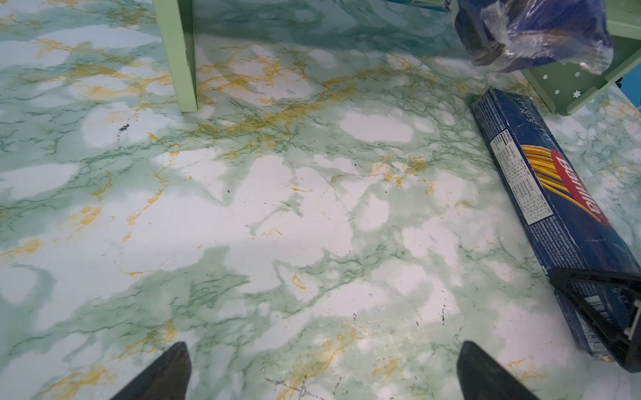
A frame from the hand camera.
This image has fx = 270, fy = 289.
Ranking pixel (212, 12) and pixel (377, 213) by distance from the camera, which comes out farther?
pixel (212, 12)
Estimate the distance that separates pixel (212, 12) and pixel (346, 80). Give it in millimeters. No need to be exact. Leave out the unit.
165
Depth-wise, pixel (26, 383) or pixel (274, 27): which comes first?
pixel (26, 383)
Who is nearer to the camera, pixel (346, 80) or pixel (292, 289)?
pixel (292, 289)
